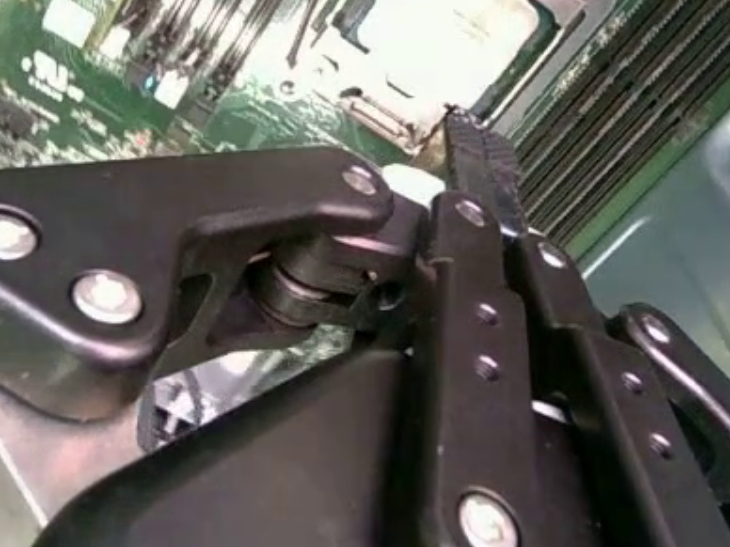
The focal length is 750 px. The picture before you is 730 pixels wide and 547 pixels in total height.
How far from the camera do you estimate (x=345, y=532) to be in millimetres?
66

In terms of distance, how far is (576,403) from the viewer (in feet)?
0.305

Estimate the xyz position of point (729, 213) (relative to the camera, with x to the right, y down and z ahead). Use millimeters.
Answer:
(106, -17, 211)

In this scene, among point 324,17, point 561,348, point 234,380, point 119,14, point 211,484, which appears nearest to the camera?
point 211,484

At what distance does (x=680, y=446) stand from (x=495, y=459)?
0.095 feet

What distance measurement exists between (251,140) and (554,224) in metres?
0.107

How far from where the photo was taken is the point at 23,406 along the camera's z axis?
0.071 meters

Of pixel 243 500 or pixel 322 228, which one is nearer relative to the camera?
pixel 243 500

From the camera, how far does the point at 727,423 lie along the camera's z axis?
0.104 meters

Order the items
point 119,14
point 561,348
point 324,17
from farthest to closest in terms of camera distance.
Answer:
point 324,17 → point 119,14 → point 561,348

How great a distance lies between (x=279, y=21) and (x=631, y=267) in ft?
0.446

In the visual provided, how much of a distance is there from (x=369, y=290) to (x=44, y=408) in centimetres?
5.4

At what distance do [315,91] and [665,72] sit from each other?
10.9 cm

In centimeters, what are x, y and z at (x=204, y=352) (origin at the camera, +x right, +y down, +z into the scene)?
(-2.2, 1.0, 10.3)

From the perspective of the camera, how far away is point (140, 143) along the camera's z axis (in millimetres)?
250

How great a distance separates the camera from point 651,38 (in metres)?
0.218

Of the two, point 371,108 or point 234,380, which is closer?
point 371,108

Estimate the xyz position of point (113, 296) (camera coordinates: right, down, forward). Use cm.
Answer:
(-2.3, 0.2, 7.1)

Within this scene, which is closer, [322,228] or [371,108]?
[322,228]

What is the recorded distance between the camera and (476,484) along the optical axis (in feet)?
0.218

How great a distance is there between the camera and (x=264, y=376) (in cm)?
32.7

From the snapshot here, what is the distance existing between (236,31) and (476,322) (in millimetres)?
165

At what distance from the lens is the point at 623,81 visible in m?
0.225
